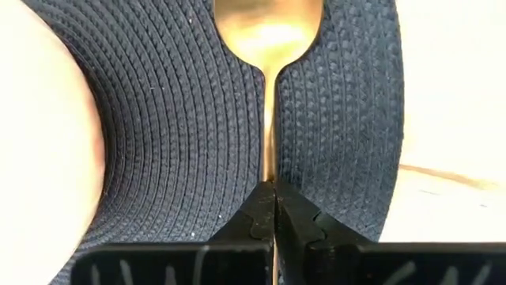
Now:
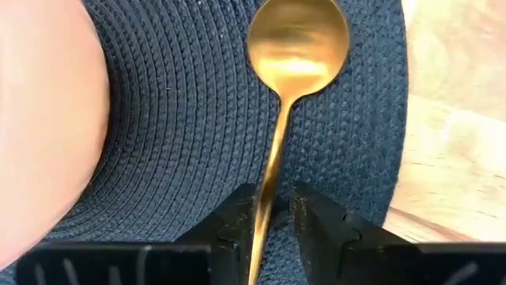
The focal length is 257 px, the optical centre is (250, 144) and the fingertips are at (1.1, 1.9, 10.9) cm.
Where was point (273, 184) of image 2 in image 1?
[274, 165]
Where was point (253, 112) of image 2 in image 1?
[239, 94]
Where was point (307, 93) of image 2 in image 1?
[290, 62]
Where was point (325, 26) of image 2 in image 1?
out of view
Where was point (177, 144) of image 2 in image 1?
[174, 141]
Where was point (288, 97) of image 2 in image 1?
[270, 71]
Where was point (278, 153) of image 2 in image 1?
[273, 133]
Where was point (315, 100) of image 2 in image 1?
[301, 68]
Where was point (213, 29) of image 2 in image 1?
[180, 15]
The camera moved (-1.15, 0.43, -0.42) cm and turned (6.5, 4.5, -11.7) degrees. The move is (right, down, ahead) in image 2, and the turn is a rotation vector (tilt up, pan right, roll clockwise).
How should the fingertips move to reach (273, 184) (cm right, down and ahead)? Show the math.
Same point in image 1: (274, 165)
Lens distortion: small
Without the rotation = (274, 165) rotated by (-6.5, -4.5, 11.7) degrees = (246, 197)
Shift in x = 246 - 273 = -27 px
Pixels from centre = 246 - 250 = -4 px
Depth = (focal length × move right - pixels from centre × move ahead) / shift = (257 × (-1.15) - (-4) × (-0.42)) / (-27) = (-295.55 - 1.68) / (-27) = -297.23 / (-27) = 11.0 cm
Right of the camera = (x - centre x) × depth / focal length = (273 - 250) × 11.0 / 257 = 1.0 cm
Down from the camera = (y - centre y) × depth / focal length = (184 - 144) × 11.0 / 257 = 1.7 cm
Offset = (right, down, depth) - fingertips = (1.0, 1.7, 11.0) - (1.1, 1.9, 10.9) = (-0.1, -0.2, 0.1) cm
Between the fingers? yes
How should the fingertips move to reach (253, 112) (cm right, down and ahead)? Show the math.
Same point in image 1: (239, 94)
Lens distortion: small
Without the rotation = (239, 94) rotated by (-6.5, -4.5, 11.7) degrees = (226, 120)
Shift in x = 226 - 253 = -27 px
Pixels from centre = 226 - 250 = -24 px
Depth = (focal length × move right - pixels from centre × move ahead) / shift = (257 × (-1.15) - (-24) × (-0.42)) / (-27) = (-295.55 - 10.08) / (-27) = -305.63 / (-27) = 11.3 cm
Right of the camera = (x - centre x) × depth / focal length = (253 - 250) × 11.3 / 257 = 0.1 cm
Down from the camera = (y - centre y) × depth / focal length = (112 - 144) × 11.3 / 257 = -1.4 cm
Offset = (right, down, depth) - fingertips = (0.1, -1.4, 11.3) - (1.1, 1.9, 10.9) = (-1.0, -3.3, 0.4) cm
Between the fingers? no
